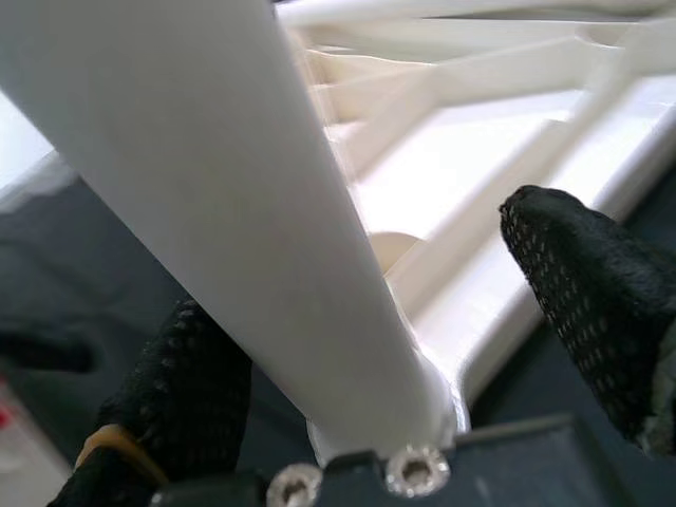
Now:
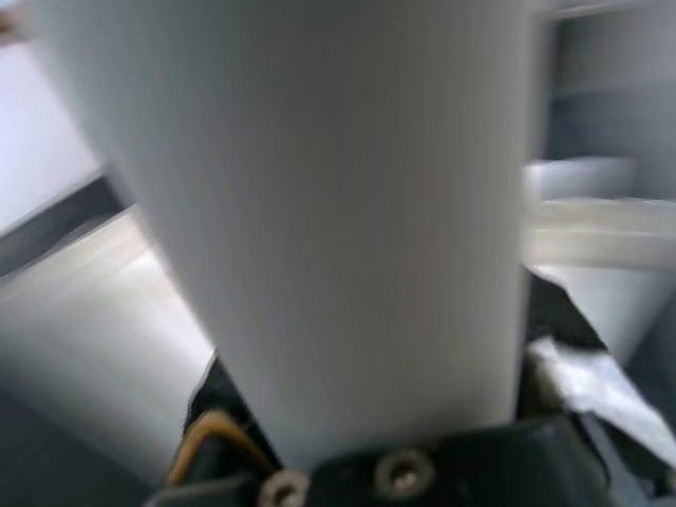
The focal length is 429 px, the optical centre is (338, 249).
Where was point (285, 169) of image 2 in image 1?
out of view
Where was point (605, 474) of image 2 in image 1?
on the gripper
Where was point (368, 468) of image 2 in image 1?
on the gripper
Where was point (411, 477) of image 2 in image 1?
on the gripper
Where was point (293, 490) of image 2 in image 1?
on the gripper
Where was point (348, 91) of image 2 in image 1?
out of view
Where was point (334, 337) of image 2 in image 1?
out of view
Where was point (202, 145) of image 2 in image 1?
out of view
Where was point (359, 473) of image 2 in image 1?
on the gripper
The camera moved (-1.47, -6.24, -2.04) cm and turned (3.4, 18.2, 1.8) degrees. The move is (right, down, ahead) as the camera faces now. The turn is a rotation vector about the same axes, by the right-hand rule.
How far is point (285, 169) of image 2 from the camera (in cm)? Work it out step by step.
Match in image 1: out of view, so can't triangulate
Estimated depth ≈ 4.9 cm
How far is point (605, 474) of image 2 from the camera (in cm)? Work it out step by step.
Match in image 1: it moves with the camera, so can't triangulate
Estimated depth ≈ 5.5 cm
